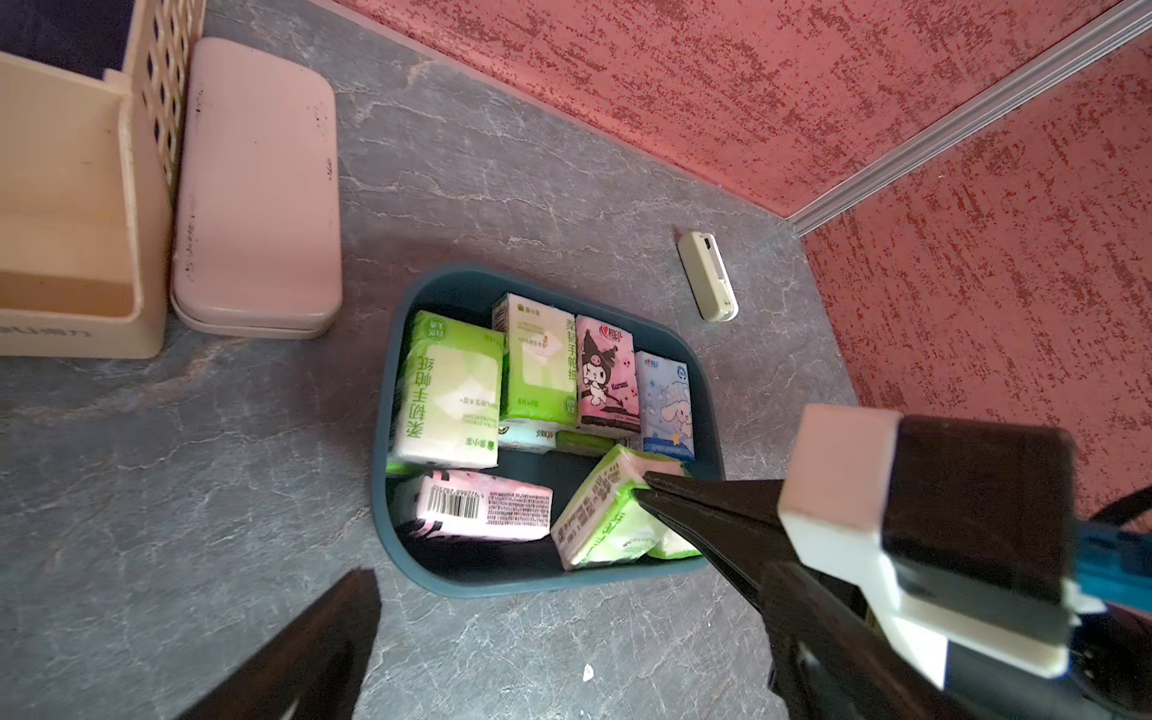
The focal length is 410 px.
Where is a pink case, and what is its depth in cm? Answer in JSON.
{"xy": [255, 188], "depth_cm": 21.6}
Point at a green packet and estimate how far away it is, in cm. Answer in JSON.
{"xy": [598, 517], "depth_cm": 20.7}
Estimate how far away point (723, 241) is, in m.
0.571
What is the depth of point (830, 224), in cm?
76.0
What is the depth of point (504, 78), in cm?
43.6
